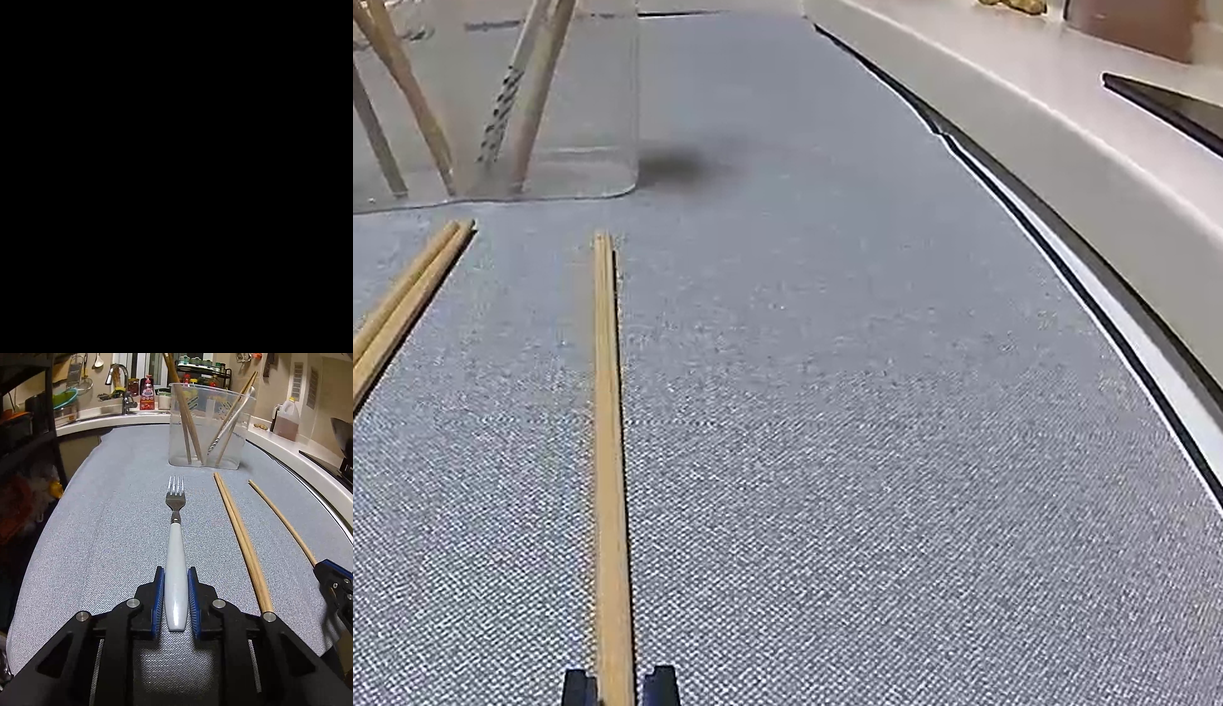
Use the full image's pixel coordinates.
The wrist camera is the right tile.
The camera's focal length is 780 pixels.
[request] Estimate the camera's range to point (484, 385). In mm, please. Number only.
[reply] 194
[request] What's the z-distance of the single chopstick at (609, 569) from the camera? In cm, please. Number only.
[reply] 14.6
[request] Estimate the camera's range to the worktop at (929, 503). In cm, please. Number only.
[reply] 17.4
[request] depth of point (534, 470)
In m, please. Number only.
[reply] 0.169
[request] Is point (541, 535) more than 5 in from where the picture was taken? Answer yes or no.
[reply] Yes.
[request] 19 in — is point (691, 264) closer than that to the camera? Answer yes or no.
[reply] Yes.
